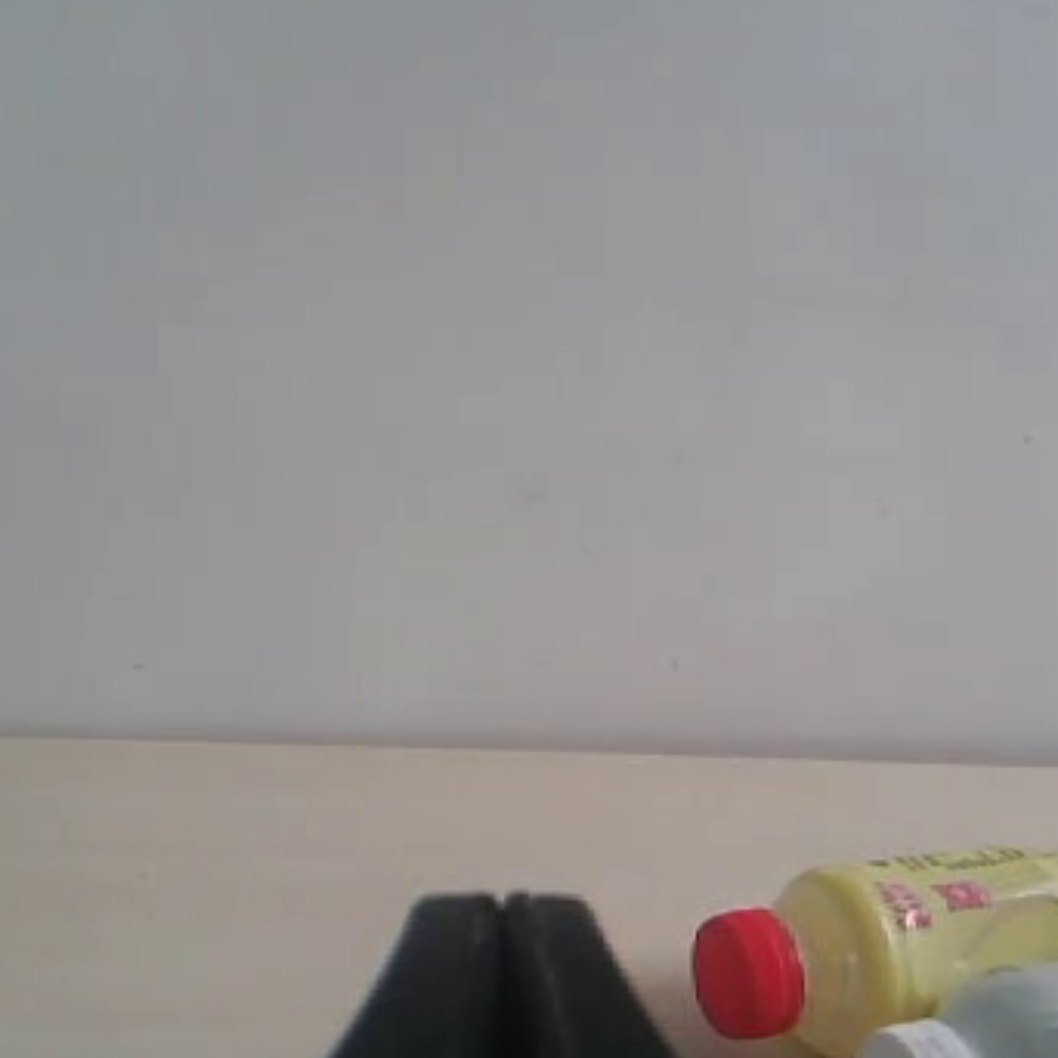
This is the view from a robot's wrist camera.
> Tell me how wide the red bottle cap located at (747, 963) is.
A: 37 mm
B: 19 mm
A: 37 mm
